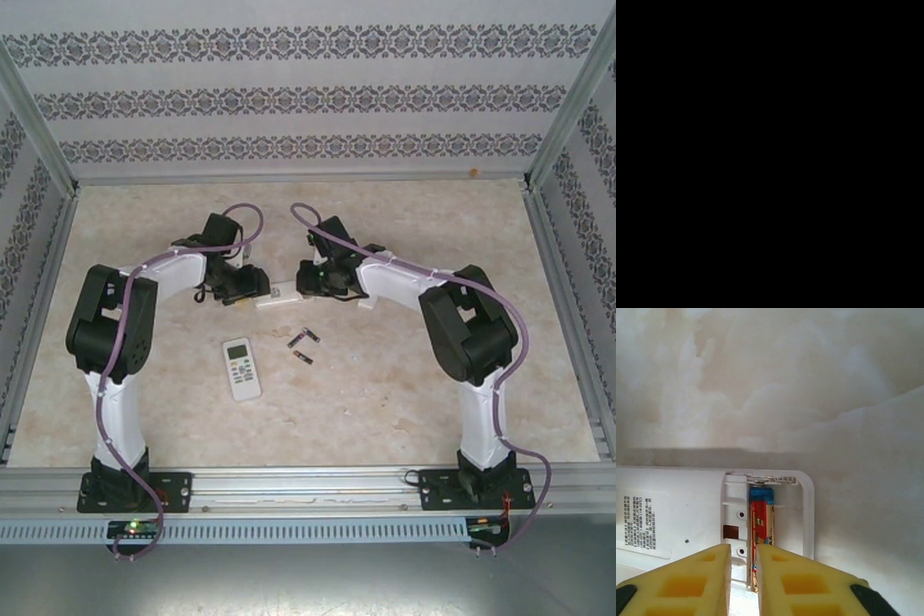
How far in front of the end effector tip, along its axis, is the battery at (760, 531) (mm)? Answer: 17
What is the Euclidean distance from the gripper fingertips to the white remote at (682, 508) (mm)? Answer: 41
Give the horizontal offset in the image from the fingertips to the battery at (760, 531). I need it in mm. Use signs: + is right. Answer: +7
